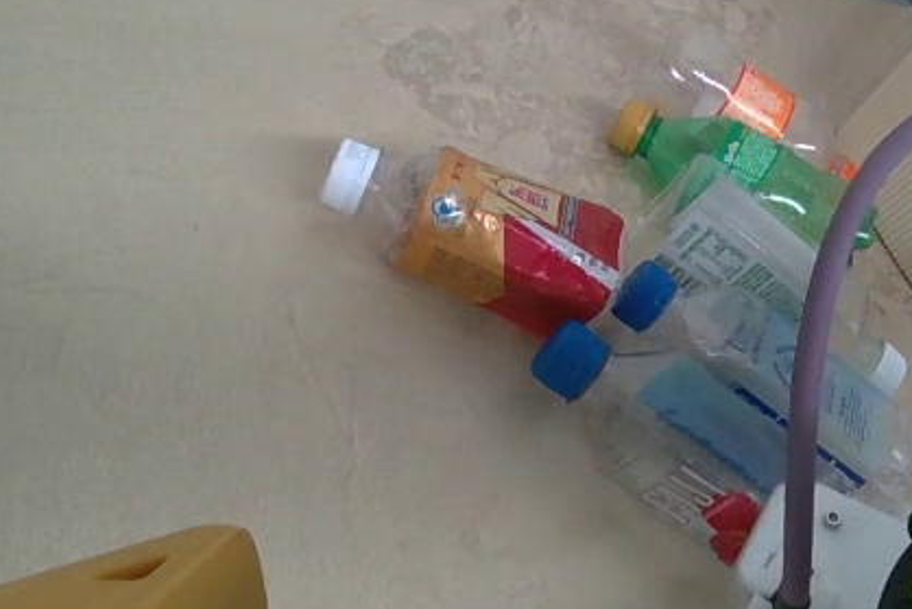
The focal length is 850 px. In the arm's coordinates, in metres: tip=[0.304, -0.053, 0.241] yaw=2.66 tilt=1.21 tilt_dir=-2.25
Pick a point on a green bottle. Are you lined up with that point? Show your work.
Green bottle: pixel (795, 193)
Spot straight below the gripper: below the image
Gap right in the image ~ 0.223 m
Gap up in the image ~ 0.298 m
Image right, in the arm's axes = (cos(yaw), sin(yaw)) = (cos(2.66), sin(2.66)) = (-0.886, 0.463)
Image up, in the arm's axes = (-sin(yaw), cos(yaw)) = (-0.463, -0.886)
Move = gap right * image right + gap up * image up = 0.223 * (-0.886, 0.463) + 0.298 * (-0.463, -0.886) = (-0.336, -0.161) m
Target = tip + move = (0.304, -0.053) + (-0.336, -0.161) = (-0.032, -0.214) m
Distance to move = sqrt((-0.336)**2 + (-0.161)**2) = 0.373 m
Lined up (within 0.02 m)? 0.373 >= 0.02, so no
